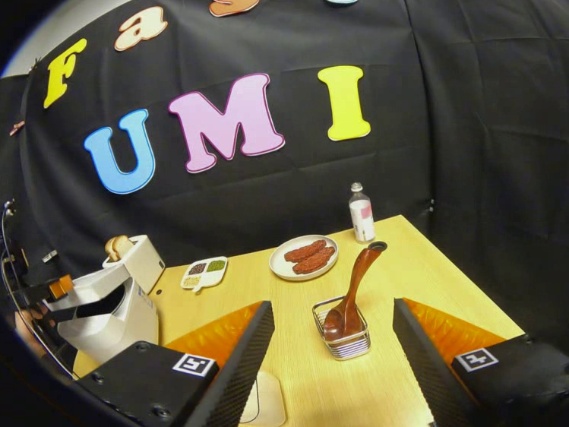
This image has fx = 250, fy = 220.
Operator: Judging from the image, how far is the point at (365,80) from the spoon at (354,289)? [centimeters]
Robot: 77.3 cm
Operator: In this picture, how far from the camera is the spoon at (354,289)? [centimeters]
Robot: 35.6 cm
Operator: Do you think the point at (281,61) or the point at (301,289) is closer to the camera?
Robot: The point at (301,289)
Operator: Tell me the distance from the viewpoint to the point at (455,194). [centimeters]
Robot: 73.7 cm
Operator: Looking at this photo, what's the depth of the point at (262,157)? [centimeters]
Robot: 79.6 cm
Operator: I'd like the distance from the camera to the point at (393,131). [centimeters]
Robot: 78.1 cm
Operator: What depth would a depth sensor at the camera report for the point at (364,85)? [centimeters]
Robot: 71.3 cm
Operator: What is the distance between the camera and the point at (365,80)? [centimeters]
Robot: 70.6 cm
